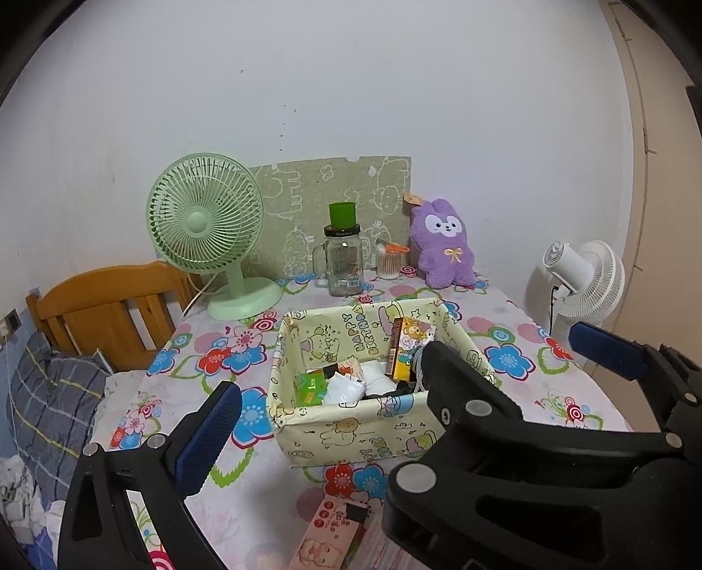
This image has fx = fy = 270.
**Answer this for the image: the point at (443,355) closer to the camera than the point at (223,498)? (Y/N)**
Y

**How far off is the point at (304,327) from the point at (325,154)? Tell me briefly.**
About 16.9 inches.

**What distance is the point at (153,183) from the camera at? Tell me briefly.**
20.5 inches from the camera.

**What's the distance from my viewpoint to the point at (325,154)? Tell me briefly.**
The depth is 22.5 inches.

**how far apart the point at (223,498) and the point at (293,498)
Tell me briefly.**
2.9 inches or so.

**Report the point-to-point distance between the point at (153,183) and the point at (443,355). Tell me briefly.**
I'd say 29.3 inches.

